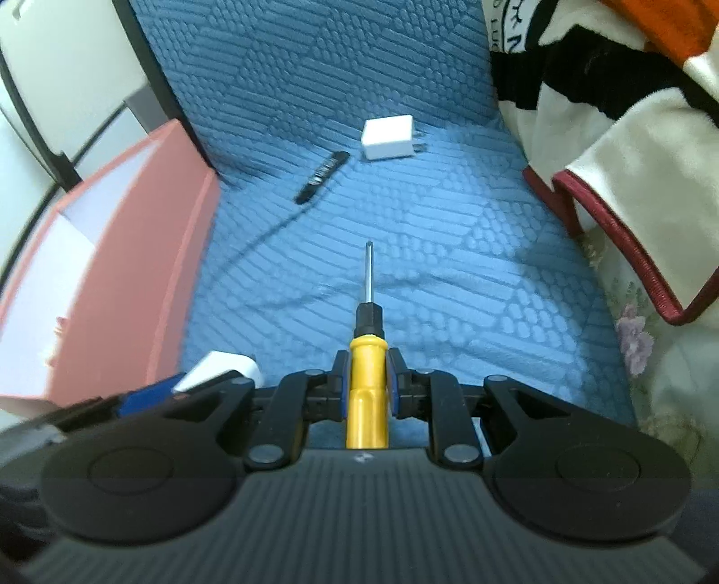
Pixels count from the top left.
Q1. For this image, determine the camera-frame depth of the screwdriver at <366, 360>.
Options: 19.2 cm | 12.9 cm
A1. 12.9 cm

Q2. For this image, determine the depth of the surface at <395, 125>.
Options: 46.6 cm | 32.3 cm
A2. 32.3 cm

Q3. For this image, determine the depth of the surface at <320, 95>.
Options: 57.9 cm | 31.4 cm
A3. 31.4 cm

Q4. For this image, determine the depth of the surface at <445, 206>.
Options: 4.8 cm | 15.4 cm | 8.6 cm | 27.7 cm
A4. 27.7 cm

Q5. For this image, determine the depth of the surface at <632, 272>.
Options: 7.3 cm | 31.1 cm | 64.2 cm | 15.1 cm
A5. 15.1 cm

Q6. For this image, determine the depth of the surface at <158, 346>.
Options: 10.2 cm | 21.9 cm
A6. 21.9 cm

